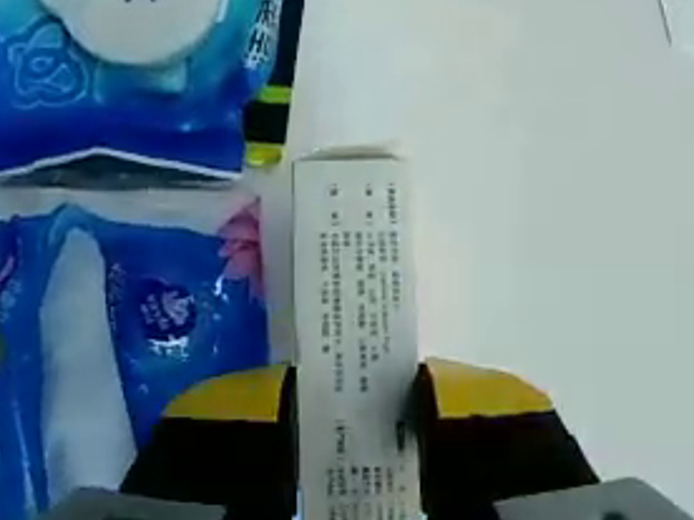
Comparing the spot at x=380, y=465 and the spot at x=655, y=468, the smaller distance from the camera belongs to the spot at x=380, y=465.
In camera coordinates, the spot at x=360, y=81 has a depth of 19 centimeters.
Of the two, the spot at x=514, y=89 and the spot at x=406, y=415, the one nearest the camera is the spot at x=406, y=415.
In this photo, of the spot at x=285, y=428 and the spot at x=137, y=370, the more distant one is the spot at x=137, y=370.
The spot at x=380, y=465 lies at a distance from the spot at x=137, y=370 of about 7 centimeters.
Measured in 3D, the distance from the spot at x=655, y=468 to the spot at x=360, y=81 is 24 centimeters.
